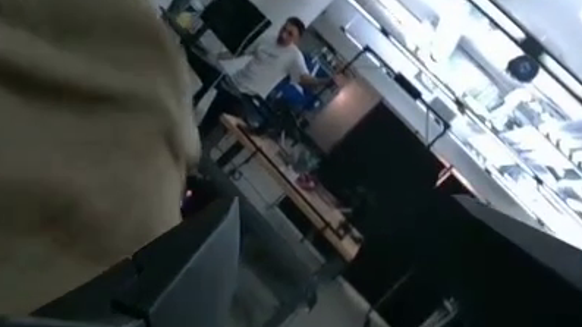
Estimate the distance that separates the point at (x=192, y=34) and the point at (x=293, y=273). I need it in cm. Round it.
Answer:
182 centimeters
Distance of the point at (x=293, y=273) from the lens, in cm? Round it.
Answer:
291 centimeters
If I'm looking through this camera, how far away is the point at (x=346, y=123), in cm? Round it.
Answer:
382 centimeters
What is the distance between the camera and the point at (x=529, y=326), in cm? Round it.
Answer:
8 centimeters
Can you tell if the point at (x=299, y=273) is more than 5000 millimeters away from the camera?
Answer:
no
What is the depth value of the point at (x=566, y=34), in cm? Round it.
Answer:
314 centimeters
